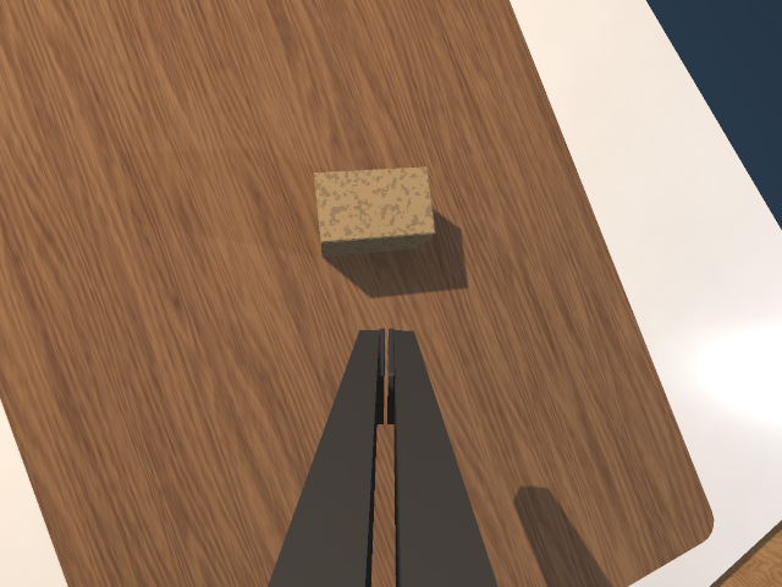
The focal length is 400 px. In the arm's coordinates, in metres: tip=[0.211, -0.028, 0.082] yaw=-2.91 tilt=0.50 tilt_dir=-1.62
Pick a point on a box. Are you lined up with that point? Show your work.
Box: at (373, 210)
Where the gripper would land: (353, 337)
Offset right in the image ≈ 0.006 m
Offset up in the image ≈ 0.073 m
Image right, in the arm's axes = (cos(yaw), sin(yaw)) = (cos(-2.91), sin(-2.91)) = (-0.973, -0.230)
Image up, in the arm's axes = (-sin(yaw), cos(yaw)) = (0.230, -0.973)
Move = offset right × image right + offset up × image up = 0.006 × (-0.973, -0.230) + 0.073 × (0.230, -0.973) = (0.011, -0.072) m
New position = tip + move = (0.211, -0.028) + (0.011, -0.072) = (0.222, -0.100) m
Length of the move = √(0.011² + (-0.072)²) = 0.073 m
Lined up (within 0.02 m)? 0.073 ≥ 0.02, so no
